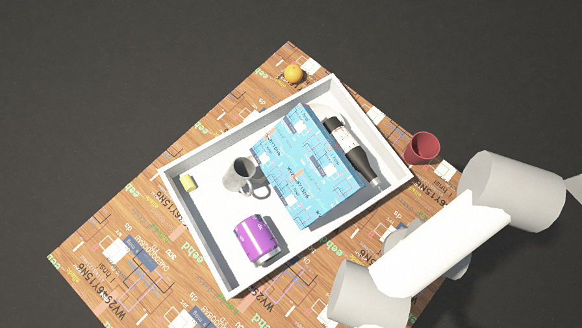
[INFO] the cup at (x=421, y=148) to the mug at (x=236, y=180) dist: 57.3 cm
[INFO] farther object (the spot at pixel (x=323, y=80) | the mug at (x=236, y=180)): the spot at pixel (x=323, y=80)
[INFO] z offset the cup at (x=421, y=148) from the box at (x=306, y=166): 15.5 cm
[INFO] the cylinder at (x=188, y=183) camera depth: 94.7 cm
[INFO] viewer distance to the spot at pixel (x=160, y=317): 86.2 cm
[INFO] the spot at pixel (x=354, y=204) range from camera: 96.7 cm
[INFO] distance camera to the spot at pixel (x=151, y=153): 170.1 cm
[INFO] the spot at pixel (x=186, y=159) distance from lens: 93.4 cm
